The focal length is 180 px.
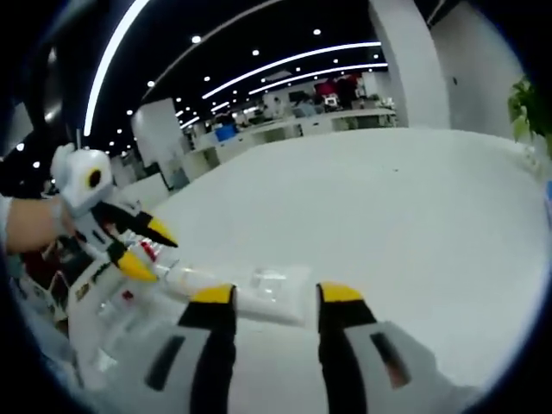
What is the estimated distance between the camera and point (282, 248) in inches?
8.72

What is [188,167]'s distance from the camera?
10.401 ft

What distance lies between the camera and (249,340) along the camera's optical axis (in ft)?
0.401

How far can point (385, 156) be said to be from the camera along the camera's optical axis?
0.417 metres

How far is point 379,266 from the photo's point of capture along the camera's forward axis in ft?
0.505

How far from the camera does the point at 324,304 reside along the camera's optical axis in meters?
0.082

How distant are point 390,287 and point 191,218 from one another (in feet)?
1.300

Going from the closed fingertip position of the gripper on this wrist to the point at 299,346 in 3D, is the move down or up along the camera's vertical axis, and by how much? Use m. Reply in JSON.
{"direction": "down", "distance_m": 0.054}

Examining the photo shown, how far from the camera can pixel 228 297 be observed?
89 mm

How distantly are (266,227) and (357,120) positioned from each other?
8.743ft

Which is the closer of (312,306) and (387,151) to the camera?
(312,306)

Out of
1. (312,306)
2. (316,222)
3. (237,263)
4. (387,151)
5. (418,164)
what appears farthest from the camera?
(387,151)

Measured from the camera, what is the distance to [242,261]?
218mm

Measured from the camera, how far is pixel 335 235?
216 millimetres

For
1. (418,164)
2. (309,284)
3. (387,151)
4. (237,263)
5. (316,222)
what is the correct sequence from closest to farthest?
(309,284) < (237,263) < (316,222) < (418,164) < (387,151)

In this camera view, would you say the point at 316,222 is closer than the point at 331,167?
Yes

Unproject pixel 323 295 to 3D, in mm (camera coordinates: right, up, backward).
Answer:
(27, -50, -90)

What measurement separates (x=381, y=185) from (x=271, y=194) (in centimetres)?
22.4

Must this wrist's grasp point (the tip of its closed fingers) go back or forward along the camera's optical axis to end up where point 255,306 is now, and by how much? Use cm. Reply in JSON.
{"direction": "forward", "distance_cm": 2.7}

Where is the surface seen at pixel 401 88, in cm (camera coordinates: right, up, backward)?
(146.1, 137.7, -138.9)

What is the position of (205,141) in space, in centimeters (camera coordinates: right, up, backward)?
(-127.0, 117.5, -293.6)

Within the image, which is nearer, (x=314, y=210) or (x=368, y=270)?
(x=368, y=270)

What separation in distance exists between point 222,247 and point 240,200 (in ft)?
0.524

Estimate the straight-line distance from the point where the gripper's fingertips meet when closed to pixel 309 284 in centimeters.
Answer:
4.7

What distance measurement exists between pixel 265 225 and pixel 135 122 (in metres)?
4.525

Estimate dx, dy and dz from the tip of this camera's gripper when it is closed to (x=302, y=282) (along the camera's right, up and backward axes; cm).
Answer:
(1.5, -2.1, -4.0)

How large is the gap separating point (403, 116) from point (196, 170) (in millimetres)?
3547
